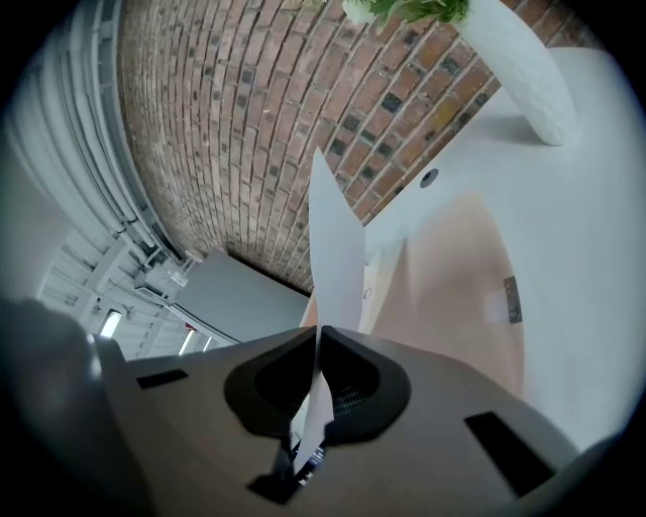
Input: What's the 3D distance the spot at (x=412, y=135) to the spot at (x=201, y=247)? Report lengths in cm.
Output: 185.9 cm
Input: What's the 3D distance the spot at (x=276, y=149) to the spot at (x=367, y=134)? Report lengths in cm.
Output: 29.7 cm
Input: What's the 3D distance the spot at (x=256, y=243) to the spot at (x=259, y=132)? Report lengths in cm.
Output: 66.1 cm
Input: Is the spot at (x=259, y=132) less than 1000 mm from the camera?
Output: yes
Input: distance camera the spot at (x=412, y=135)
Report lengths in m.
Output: 0.303 m
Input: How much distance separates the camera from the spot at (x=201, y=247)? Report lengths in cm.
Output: 134.9 cm
